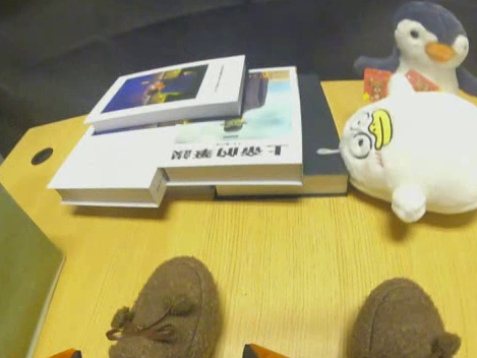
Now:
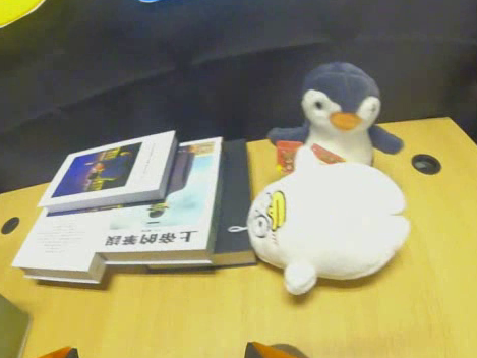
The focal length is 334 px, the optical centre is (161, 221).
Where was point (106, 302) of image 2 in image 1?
[162, 234]
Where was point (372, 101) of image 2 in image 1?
[463, 39]
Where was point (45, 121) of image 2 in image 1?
[92, 50]
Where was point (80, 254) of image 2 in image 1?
[139, 170]
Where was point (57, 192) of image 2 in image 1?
[108, 108]
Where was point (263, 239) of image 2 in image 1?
[364, 160]
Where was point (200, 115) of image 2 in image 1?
[264, 52]
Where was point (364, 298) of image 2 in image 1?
[464, 240]
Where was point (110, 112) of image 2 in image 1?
[165, 44]
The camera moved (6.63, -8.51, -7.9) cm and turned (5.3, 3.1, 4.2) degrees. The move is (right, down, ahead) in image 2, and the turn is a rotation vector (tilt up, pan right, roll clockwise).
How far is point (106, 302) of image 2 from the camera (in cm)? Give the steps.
Match in image 1: (162, 234)
Lens distortion: too large to triangulate
Depth by eye ≈ 49.7 cm
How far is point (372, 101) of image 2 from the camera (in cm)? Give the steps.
Match in image 1: (463, 39)
Lens distortion: too large to triangulate
Depth by eye ≈ 31.5 cm
